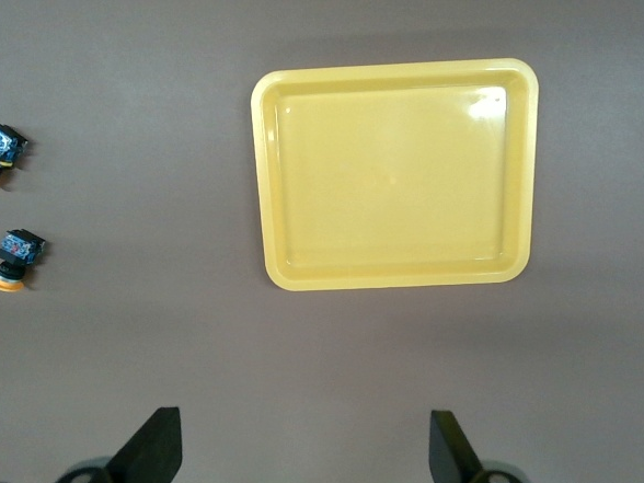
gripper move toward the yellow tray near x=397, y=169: right by 8.9 cm, then up by 13.6 cm, then forward by 38.8 cm
